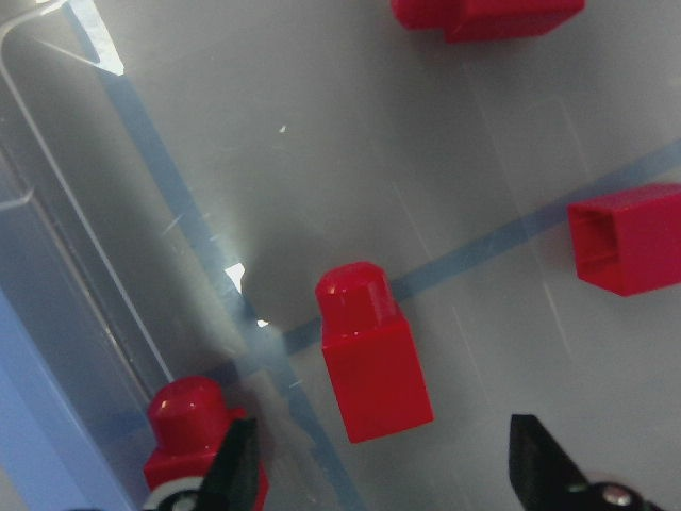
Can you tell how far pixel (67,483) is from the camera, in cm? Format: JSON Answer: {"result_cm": 14.8}
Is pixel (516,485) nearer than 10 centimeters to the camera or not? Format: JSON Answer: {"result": false}
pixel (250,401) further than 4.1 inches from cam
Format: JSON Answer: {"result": true}
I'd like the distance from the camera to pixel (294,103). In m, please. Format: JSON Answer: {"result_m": 0.180}
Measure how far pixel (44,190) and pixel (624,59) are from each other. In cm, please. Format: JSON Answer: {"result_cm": 21.9}
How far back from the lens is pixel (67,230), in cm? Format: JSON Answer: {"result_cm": 18.3}
